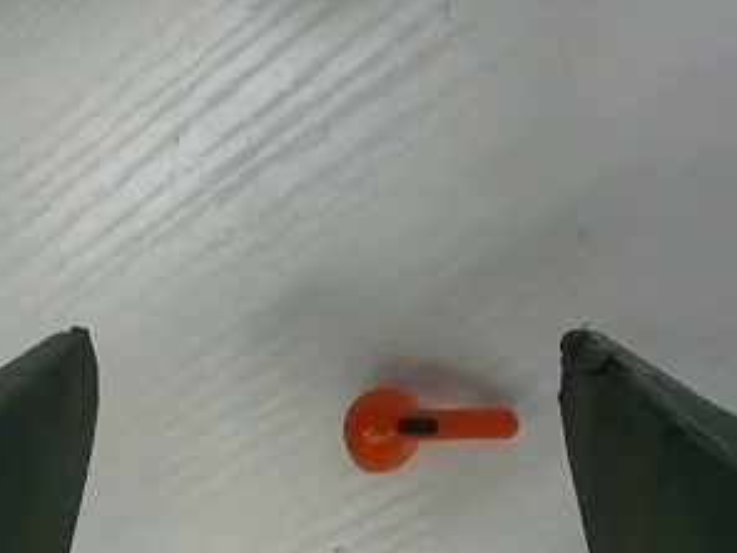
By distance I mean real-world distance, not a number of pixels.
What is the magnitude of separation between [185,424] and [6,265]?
0.167ft

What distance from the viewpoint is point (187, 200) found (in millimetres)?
194

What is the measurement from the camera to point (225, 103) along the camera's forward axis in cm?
19.0

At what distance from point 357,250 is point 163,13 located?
0.061 metres

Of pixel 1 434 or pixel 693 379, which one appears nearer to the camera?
pixel 1 434

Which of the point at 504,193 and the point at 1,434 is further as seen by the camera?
the point at 504,193

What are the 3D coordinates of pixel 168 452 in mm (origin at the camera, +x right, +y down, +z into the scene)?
(-42, 37, 203)

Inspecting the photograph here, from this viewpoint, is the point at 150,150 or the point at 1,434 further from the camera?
the point at 150,150

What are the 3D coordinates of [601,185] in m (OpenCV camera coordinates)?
(0.043, -0.017, 0.180)

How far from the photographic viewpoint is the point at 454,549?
0.195 m

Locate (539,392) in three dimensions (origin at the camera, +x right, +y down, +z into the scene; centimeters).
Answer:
(3.2, 2.2, 18.8)

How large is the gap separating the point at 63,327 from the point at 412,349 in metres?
0.074

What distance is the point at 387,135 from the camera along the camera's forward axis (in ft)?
0.608

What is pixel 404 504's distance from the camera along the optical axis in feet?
0.642

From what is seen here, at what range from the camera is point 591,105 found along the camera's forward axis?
178mm

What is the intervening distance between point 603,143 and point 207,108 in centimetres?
7.6

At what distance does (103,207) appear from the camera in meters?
0.198

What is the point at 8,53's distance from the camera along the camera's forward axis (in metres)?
0.196

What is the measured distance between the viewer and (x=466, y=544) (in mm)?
195

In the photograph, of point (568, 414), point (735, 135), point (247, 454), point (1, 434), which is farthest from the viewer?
point (247, 454)

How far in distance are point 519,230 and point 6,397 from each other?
4.07 inches

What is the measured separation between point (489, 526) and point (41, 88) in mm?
126

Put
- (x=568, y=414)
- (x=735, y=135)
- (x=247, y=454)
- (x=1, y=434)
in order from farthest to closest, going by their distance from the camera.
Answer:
(x=247, y=454), (x=735, y=135), (x=568, y=414), (x=1, y=434)
